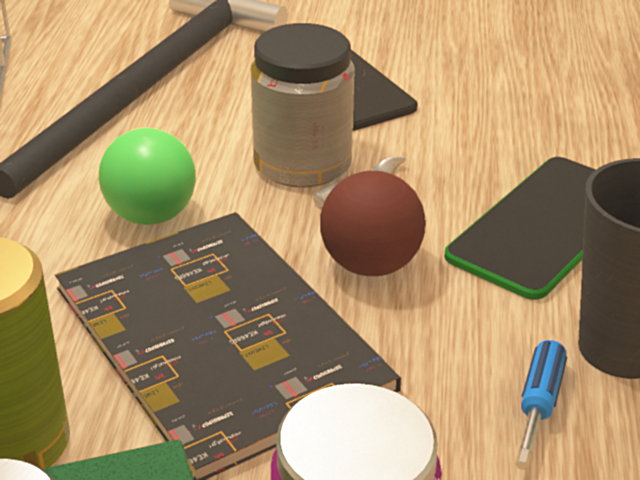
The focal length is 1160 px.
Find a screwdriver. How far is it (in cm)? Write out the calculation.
Location: (540, 393)
Edge pixels: (522, 401), (552, 408)
Size in pixels = √((552 - 522)² + (408 - 401)²) = 31 px
True size ≈ 1.7 cm
Depth = focal length · true size / size in pixels = 1160 · 1.7 / 31 = 63.6 cm
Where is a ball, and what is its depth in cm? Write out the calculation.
Location: (372, 223)
Edge pixels: (373, 170), (373, 276)
Size in pixels = 276 - 170 = 106 px
True size ≈ 6.8 cm
Depth = focal length · true size / size in pixels = 1160 · 6.8 / 106 = 74.4 cm
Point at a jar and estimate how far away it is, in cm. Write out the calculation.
Location: (302, 104)
Edge pixels: (302, 23), (302, 187)
Size in pixels = 187 - 23 = 164 px
True size ≈ 11.8 cm
Depth = focal length · true size / size in pixels = 1160 · 11.8 / 164 = 83.5 cm
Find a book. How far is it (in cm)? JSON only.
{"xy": [217, 338], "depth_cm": 69.4}
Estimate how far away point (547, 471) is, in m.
0.626
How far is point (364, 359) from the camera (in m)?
0.680
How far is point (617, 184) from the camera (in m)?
0.673
